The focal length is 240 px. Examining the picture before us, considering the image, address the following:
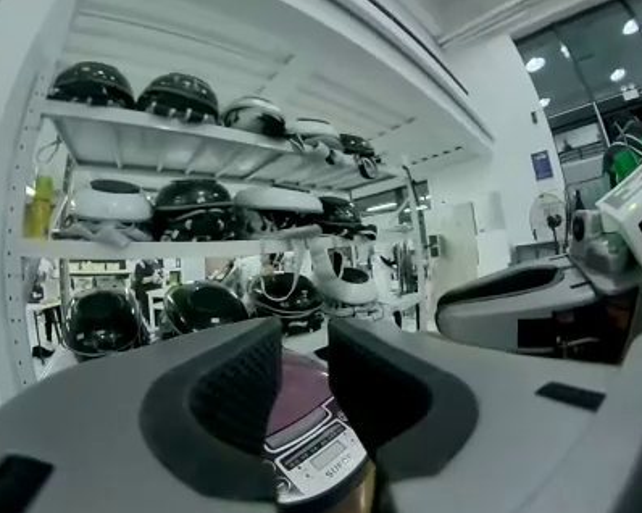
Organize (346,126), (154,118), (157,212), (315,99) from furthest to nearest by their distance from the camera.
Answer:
1. (346,126)
2. (315,99)
3. (157,212)
4. (154,118)

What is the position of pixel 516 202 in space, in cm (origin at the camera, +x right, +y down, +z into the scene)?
(336.1, -75.2, 352.6)

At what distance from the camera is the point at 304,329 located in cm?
107.5

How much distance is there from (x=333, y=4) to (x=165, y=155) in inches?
54.56

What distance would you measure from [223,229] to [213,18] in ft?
4.772

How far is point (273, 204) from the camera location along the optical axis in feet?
2.947

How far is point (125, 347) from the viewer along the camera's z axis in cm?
69.1

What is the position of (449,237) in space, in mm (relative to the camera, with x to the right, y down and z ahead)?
(2287, -261, 4144)

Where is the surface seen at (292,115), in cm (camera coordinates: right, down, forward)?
(-30.2, -155.3, 237.7)

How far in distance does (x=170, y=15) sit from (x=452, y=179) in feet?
15.861

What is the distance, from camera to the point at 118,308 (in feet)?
2.444

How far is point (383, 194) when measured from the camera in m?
5.676

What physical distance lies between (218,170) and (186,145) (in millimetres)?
381

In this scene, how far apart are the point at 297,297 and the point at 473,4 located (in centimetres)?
599.3

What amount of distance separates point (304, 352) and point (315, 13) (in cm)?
171.7

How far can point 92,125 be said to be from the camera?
1.691 ft

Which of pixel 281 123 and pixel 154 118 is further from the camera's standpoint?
pixel 281 123

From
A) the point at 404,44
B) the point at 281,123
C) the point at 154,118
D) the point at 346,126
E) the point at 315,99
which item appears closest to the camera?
the point at 154,118

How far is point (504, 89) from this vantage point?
3173 mm

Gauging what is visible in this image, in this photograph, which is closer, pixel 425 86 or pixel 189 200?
pixel 189 200

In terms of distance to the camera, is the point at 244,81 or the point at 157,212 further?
the point at 244,81

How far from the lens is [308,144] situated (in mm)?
997

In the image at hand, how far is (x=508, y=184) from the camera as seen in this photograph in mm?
3556
